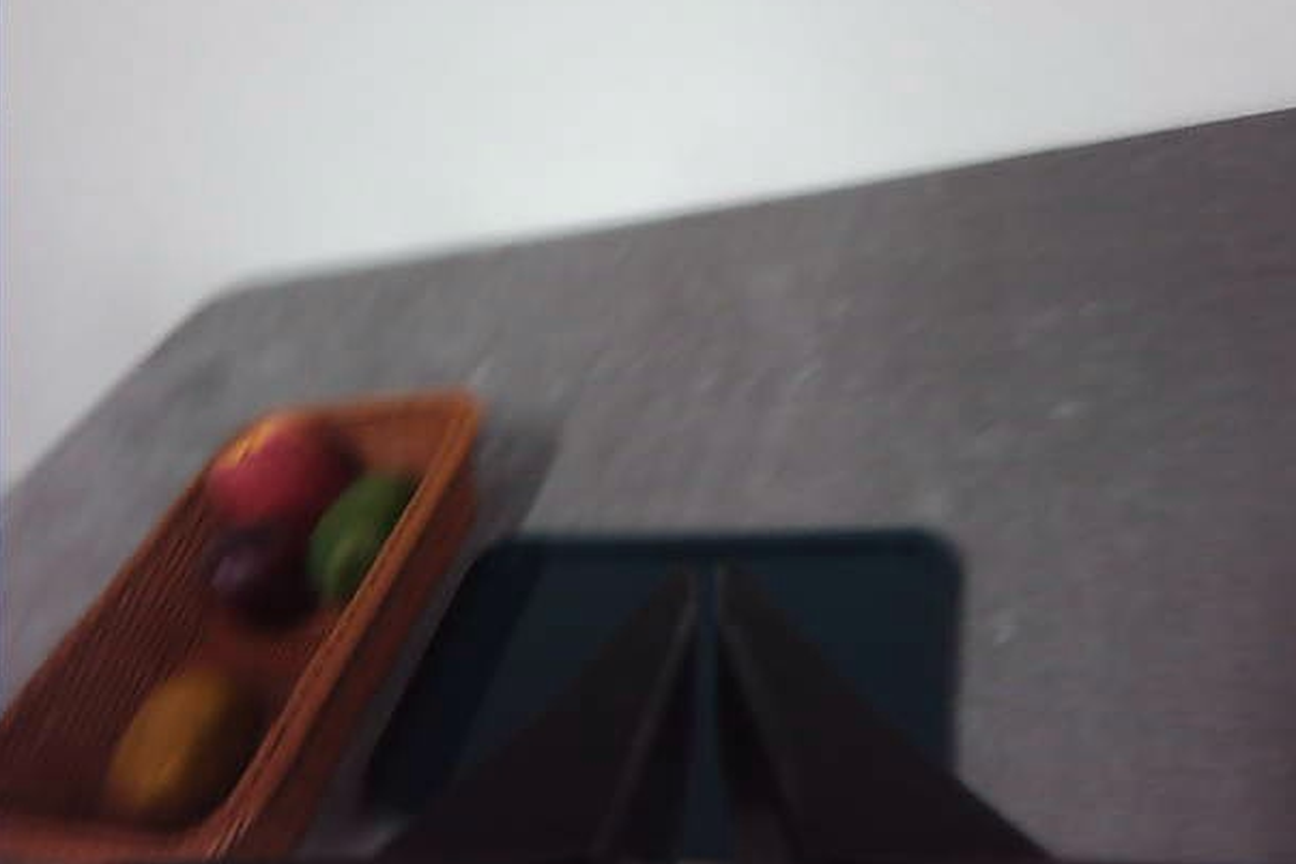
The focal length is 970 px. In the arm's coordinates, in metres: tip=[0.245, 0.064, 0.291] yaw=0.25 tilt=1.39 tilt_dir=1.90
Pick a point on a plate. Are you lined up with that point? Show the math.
Plate: at (858, 605)
Going straight down, the gripper lands: below the picture
Gap right in the picture ≈ -0.020 m
Gap up in the picture ≈ 0.228 m
Picture right, in the arm's axes = (cos(yaw), sin(yaw)) = (cos(0.25), sin(0.25)) = (0.969, 0.247)
Picture up, in the arm's axes = (-sin(yaw), cos(yaw)) = (-0.247, 0.969)
Move = gap right · picture right + gap up · picture up = -0.020 · (0.969, 0.247) + 0.228 · (-0.247, 0.969) = (-0.076, 0.216) m
Target = tip + move = (0.245, 0.064) + (-0.076, 0.216) = (0.169, 0.280) m
Distance to move = √((-0.076)² + 0.216²) = 0.229 m
Lined up (within 0.02 m)? 0.229 ≥ 0.02, so no
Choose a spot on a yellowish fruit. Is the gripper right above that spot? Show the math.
Yellowish fruit: at (366, 534)
Going straight down, the gripper lands: below the picture
Gap right in the picture ≈ -0.262 m
Gap up in the picture ≈ 0.300 m
Picture right, in the arm's axes = (cos(yaw), sin(yaw)) = (cos(0.25), sin(0.25)) = (0.969, 0.247)
Picture up, in the arm's axes = (-sin(yaw), cos(yaw)) = (-0.247, 0.969)
Move = gap right · picture right + gap up · picture up = -0.262 · (0.969, 0.247) + 0.300 · (-0.247, 0.969) = (-0.328, 0.226) m
Target = tip + move = (0.245, 0.064) + (-0.328, 0.226) = (-0.083, 0.290) m
Distance to move = √((-0.328)² + 0.226²) = 0.398 m
Lined up (within 0.02 m)? 0.398 ≥ 0.02, so no
